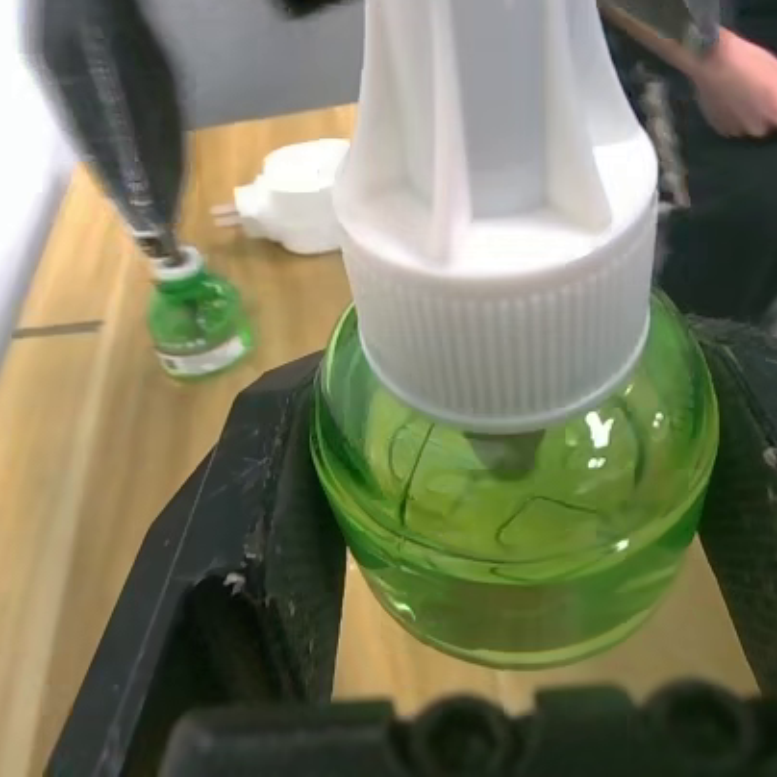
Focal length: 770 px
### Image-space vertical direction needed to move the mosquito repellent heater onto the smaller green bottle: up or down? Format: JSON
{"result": "down"}

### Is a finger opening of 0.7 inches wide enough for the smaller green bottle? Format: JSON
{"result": false}

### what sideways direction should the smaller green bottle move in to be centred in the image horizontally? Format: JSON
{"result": "right"}

